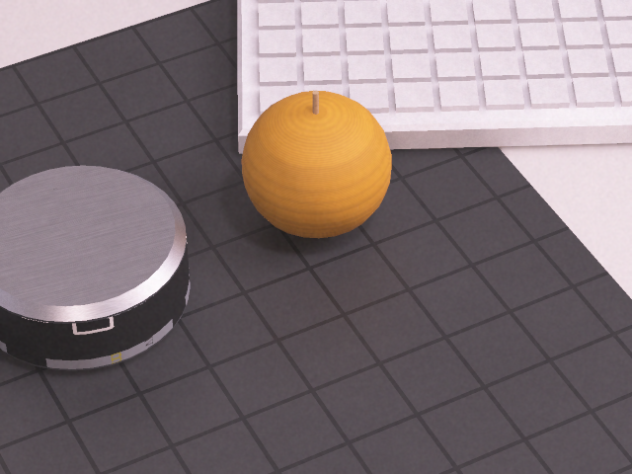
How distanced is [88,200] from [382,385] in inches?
5.32

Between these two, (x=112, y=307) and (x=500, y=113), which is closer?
(x=112, y=307)

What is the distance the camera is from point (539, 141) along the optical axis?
87.4 cm

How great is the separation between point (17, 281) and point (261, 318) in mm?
97

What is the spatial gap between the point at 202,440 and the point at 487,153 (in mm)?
193

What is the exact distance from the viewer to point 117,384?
78.4cm

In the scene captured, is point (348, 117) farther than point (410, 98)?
No

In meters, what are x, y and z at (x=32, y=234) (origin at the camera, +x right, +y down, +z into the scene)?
(-0.108, -0.001, 0.793)

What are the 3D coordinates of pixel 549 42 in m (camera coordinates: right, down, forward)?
(0.101, -0.084, 0.900)

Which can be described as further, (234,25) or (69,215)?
(234,25)

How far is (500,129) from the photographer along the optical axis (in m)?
0.869

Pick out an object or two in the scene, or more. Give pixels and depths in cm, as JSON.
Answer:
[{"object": "can", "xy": [89, 268], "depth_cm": 77.9}]

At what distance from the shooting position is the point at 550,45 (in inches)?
35.40

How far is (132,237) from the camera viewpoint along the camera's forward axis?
791mm

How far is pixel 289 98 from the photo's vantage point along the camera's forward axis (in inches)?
32.41

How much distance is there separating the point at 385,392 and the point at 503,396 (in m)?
0.044

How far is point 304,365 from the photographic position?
79.0 cm

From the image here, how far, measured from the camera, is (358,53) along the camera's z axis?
35.39 inches
